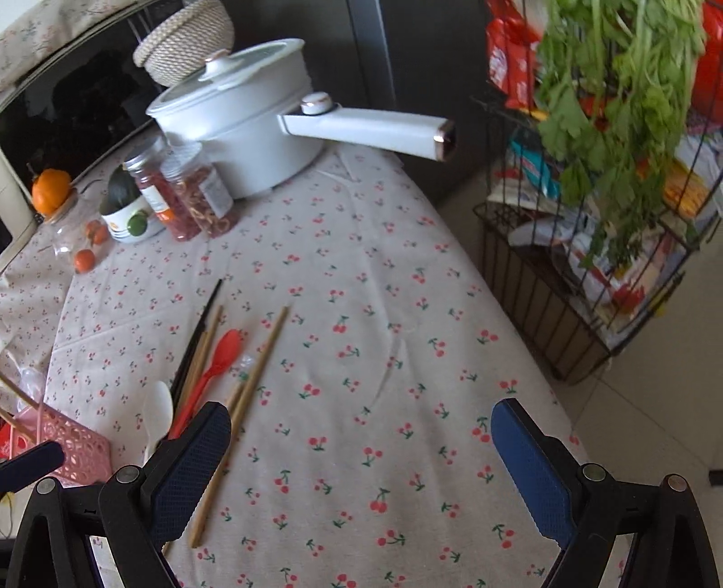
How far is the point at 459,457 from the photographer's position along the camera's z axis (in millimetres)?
208

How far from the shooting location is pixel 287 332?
11.94 inches

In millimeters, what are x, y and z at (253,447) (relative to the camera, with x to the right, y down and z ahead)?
(-88, 116, 243)

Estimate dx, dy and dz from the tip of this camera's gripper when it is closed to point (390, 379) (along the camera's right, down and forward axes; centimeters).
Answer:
(2.1, 2.3, 12.9)

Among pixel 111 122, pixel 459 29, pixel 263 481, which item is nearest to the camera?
pixel 263 481

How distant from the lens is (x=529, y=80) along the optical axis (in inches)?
9.72

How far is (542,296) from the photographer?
0.42 meters

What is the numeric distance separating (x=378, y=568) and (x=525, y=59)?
1.485ft

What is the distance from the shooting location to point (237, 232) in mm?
406

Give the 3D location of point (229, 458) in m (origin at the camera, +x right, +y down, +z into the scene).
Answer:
(-0.110, 0.128, 0.239)

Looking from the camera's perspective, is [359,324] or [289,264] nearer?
[359,324]

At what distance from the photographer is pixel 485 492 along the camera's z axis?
18.7 cm

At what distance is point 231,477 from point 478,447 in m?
0.19

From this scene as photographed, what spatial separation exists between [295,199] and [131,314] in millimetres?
269

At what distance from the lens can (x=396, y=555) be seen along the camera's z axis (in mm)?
174

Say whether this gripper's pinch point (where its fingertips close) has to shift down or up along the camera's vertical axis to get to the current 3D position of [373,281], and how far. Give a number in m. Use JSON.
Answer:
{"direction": "up", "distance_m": 0.058}

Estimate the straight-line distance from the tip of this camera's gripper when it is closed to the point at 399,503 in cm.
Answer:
12.3

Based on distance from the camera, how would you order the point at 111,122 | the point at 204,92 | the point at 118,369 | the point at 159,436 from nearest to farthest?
the point at 159,436 < the point at 204,92 < the point at 118,369 < the point at 111,122

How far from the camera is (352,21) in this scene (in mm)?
427

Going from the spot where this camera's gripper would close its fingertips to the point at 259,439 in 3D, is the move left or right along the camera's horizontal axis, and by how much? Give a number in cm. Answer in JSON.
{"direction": "left", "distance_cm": 8.5}

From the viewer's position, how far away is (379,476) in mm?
212

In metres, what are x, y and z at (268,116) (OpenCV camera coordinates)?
(-0.115, -0.229, 0.348)

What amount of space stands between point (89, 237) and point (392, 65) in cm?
62.7

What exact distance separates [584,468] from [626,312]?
0.34 metres

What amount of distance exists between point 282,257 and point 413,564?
12.66 inches

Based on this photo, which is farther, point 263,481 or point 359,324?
point 359,324

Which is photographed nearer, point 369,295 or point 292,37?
point 369,295
